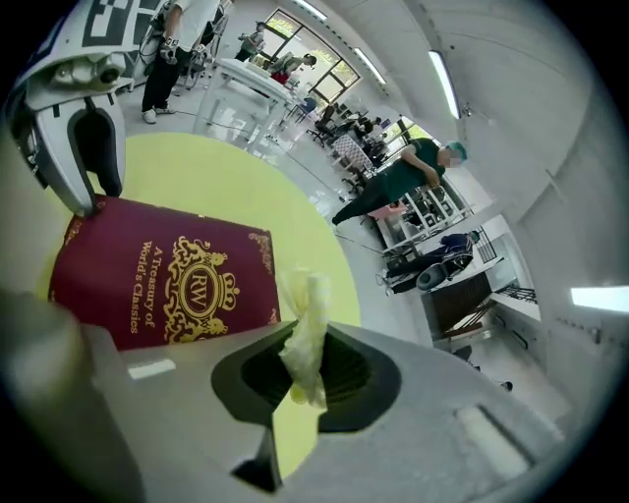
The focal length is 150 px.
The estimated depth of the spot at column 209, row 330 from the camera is 10.2 centimetres.
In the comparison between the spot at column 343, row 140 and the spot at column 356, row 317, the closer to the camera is the spot at column 356, row 317.
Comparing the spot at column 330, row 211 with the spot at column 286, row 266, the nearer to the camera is the spot at column 286, row 266.
